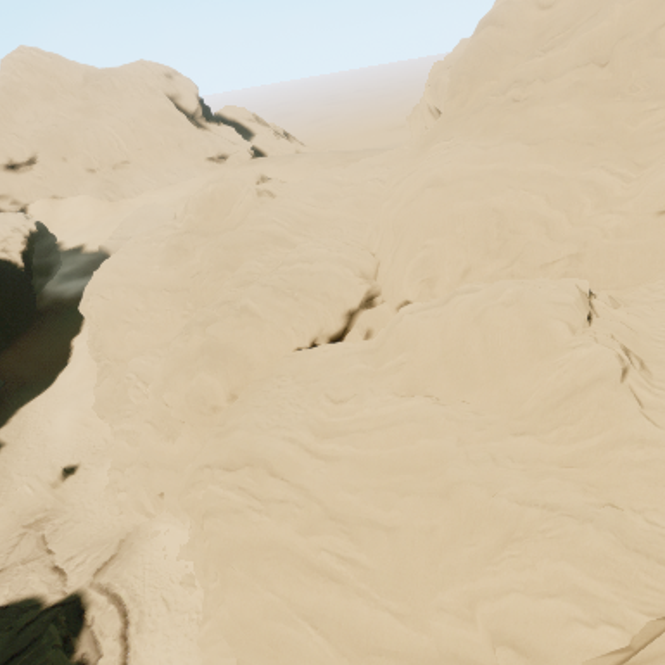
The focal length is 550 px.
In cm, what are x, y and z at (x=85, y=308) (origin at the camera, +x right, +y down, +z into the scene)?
(-1957, -212, 4418)

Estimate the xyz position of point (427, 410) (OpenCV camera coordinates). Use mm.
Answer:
(3233, 2540, 19019)

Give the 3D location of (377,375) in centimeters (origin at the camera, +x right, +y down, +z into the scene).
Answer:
(180, 161, 2221)

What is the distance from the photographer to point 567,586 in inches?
509

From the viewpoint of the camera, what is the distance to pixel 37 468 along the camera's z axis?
41.2 m

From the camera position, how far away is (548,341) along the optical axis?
1693cm

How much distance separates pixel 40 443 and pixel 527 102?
41.9 m

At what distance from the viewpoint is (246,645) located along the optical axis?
20729 millimetres

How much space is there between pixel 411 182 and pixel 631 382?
1556 centimetres

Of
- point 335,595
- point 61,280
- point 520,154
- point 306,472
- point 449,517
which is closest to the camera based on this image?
point 449,517

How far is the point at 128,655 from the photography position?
1072 inches

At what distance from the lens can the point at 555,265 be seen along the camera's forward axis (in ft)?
76.7

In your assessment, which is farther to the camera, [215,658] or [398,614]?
[215,658]

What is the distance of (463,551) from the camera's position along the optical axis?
1600cm

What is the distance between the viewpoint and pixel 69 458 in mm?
41208

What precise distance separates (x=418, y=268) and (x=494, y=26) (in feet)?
47.7

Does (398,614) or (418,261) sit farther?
(418,261)

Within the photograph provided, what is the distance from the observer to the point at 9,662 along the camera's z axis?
91.3 ft

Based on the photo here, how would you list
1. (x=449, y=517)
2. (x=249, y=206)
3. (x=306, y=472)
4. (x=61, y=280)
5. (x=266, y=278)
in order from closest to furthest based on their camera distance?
(x=449, y=517), (x=306, y=472), (x=266, y=278), (x=249, y=206), (x=61, y=280)

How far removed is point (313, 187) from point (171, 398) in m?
18.1

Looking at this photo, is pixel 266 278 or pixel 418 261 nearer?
pixel 418 261

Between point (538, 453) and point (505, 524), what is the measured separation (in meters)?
2.37

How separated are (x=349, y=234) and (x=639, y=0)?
59.9ft
